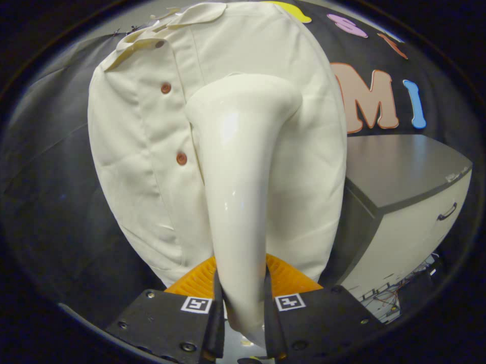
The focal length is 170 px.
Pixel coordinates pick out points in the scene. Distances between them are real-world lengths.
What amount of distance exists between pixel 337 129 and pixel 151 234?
6.09 inches

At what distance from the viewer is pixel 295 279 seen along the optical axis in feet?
0.282

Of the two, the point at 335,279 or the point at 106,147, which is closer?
the point at 106,147

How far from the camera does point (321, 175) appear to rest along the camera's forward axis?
3.68 inches

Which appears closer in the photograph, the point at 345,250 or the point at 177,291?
the point at 177,291

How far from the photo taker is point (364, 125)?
0.673 feet

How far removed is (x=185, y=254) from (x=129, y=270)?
15.7 centimetres

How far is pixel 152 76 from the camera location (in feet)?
0.231

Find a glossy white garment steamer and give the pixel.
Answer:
[241, 167]

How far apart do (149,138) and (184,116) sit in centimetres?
2.5

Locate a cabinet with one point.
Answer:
[403,172]

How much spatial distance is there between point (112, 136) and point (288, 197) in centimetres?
12.7

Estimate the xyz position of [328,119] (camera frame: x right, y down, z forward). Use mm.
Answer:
(52, -44, 85)

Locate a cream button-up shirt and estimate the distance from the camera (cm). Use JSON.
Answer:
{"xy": [144, 151], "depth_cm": 8.6}

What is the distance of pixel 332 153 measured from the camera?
9.0 centimetres

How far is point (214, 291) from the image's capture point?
0.257 feet

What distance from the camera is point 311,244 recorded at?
10.5 centimetres

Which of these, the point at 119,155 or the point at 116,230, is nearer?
the point at 119,155

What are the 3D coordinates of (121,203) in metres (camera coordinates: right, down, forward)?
(-0.093, 0.018, 0.102)

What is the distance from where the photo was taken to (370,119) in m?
0.199
